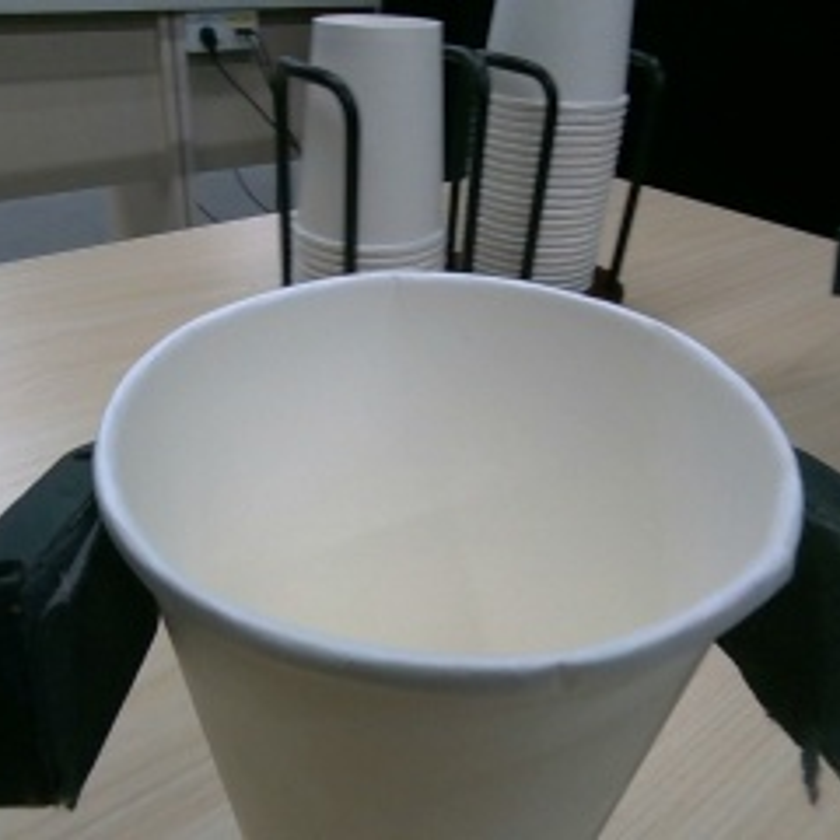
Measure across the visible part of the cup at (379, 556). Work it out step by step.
Actual size: about 5.4 cm
Endpoints: (127, 556), (792, 556)
Apparent size = 792 - 127 = 665 px
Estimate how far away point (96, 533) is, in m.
0.074
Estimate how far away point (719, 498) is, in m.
0.077
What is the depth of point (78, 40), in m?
1.479
